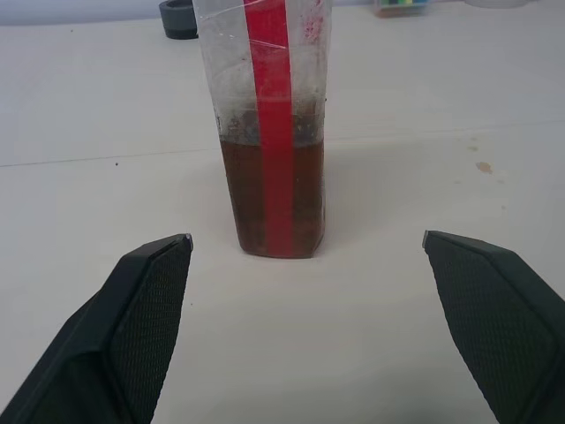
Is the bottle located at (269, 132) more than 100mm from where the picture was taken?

yes

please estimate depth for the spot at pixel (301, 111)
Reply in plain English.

Its depth is about 135mm.

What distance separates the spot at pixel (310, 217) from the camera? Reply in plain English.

Around 163mm.

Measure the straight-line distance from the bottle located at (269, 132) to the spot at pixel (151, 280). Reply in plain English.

Just about 84mm.

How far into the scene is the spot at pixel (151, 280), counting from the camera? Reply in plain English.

Looks like 73mm.

